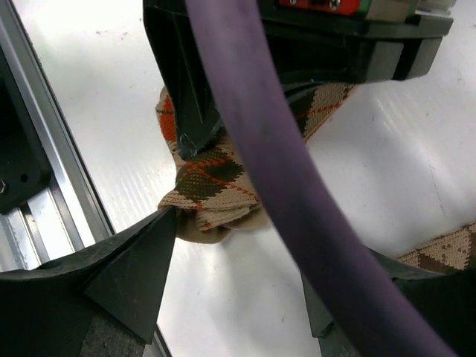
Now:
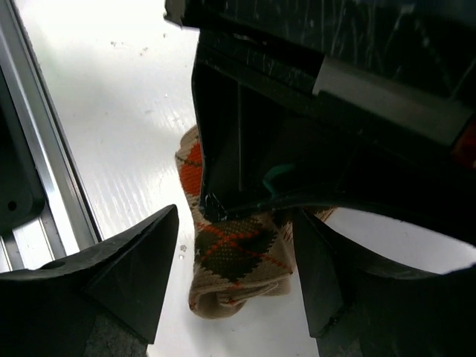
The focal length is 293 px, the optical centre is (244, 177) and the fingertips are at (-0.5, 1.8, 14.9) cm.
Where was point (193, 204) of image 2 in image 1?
[174, 150]
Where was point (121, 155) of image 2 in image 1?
[112, 127]
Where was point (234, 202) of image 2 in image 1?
[200, 135]
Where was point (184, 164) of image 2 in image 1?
[162, 115]
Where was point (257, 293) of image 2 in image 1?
[228, 217]
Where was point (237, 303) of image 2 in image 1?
[213, 227]
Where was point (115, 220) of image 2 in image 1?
[109, 183]
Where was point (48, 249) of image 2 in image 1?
[58, 217]
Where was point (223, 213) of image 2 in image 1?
[194, 148]
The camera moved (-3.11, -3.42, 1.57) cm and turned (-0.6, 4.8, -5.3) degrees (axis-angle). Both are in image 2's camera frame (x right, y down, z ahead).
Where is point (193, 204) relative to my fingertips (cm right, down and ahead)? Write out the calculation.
Match in image 1: (174, 150)
Lens distortion: small
Without the rotation = (174, 150) rotated by (0.6, -4.8, 5.3) degrees = (150, 139)
Disparity in y = 139 - 204 = -65 px
Pixels from centre = 139 - 177 = -38 px
Depth = (focal length × move down - pixels from centre × move ahead) / disparity = (293 × (-3.42) - (-38) × 1.57) / (-65) = (-1002.06 - (-59.66)) / (-65) = -942.4 / (-65) = 14.5 cm
Right of the camera = (x - centre x) × depth / focal length = (193 - 244) × 14.5 / 293 = -2.5 cm
Down from the camera = (y - centre y) × depth / focal length = (204 - 177) × 14.5 / 293 = 1.3 cm
From the fingertips = (right, down, depth) - fingertips = (-2.5, 1.3, 14.5) - (-0.5, 1.8, 14.9) = (-2.0, -0.5, -0.4) cm
Is that point where the fingertips would close? yes
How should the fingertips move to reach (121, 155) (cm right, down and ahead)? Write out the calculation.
Match in image 1: (112, 127)
Lens distortion: small
Without the rotation = (112, 127) rotated by (0.6, -4.8, 5.3) degrees = (87, 108)
Disparity in y = 108 - 155 = -47 px
Pixels from centre = 108 - 177 = -69 px
Depth = (focal length × move down - pixels from centre × move ahead) / disparity = (293 × (-3.42) - (-69) × 1.57) / (-47) = (-1002.06 - (-108.33)) / (-47) = -893.73 / (-47) = 19.0 cm
Right of the camera = (x - centre x) × depth / focal length = (121 - 244) × 19.0 / 293 = -8.0 cm
Down from the camera = (y - centre y) × depth / focal length = (155 - 177) × 19.0 / 293 = -1.4 cm
From the fingertips = (right, down, depth) - fingertips = (-8.0, -1.4, 19.0) - (-0.5, 1.8, 14.9) = (-7.5, -3.2, 4.1) cm
Is that point where the fingertips would close? no
